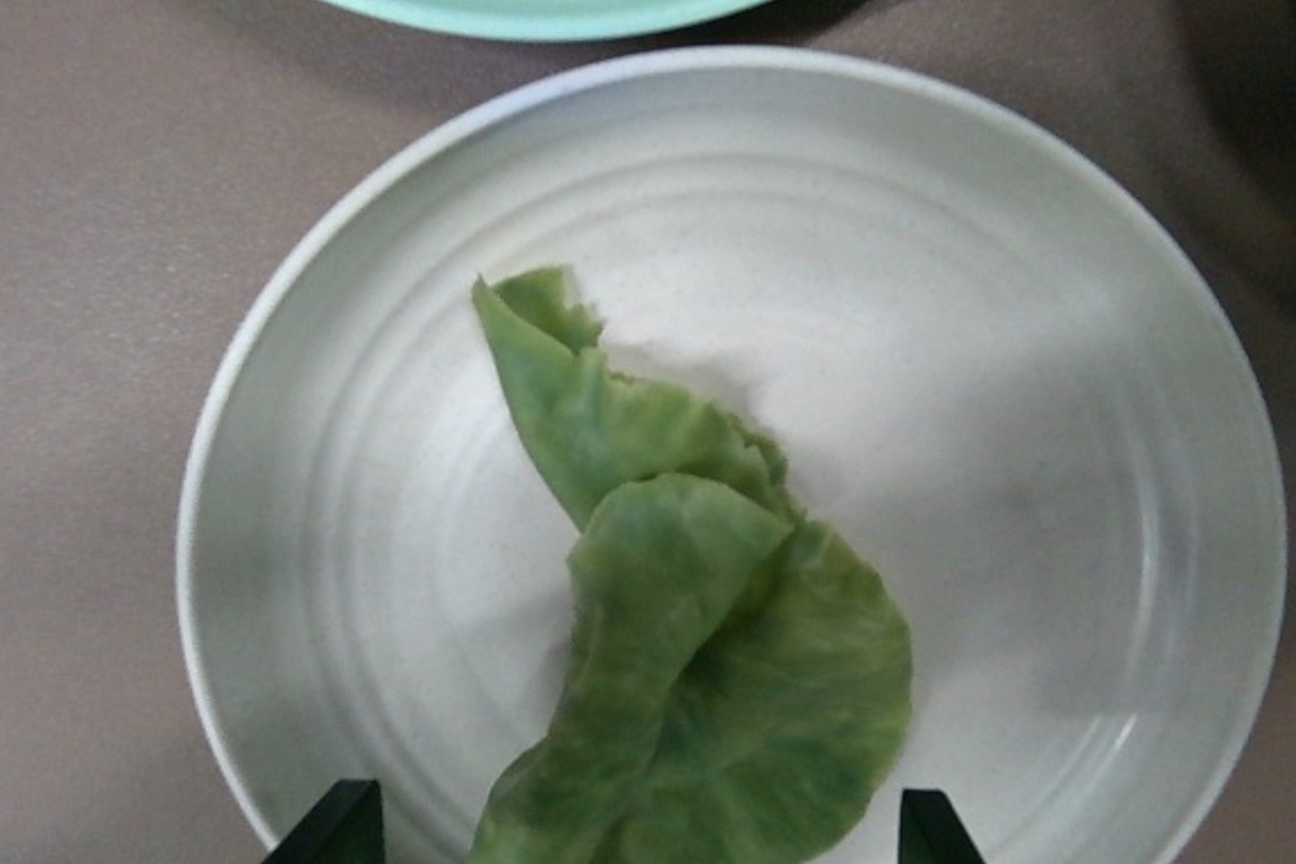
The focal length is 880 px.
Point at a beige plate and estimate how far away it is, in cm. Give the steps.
Position in the image: (1052, 446)
Edges: (177, 539), (1285, 539)
Size in the image = 1285 − 177 = 1108 px
Physical size ≈ 19.3 cm
Depth = focal length × physical size / size in the image = 880 × 19.3 / 1108 = 15.3 cm
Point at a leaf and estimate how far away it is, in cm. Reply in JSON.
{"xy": [638, 853], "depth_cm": 18.3}
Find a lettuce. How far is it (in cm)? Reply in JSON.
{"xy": [690, 670], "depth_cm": 16.4}
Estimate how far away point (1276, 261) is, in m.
0.163
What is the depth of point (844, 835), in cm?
18.7
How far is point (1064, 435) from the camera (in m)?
0.162
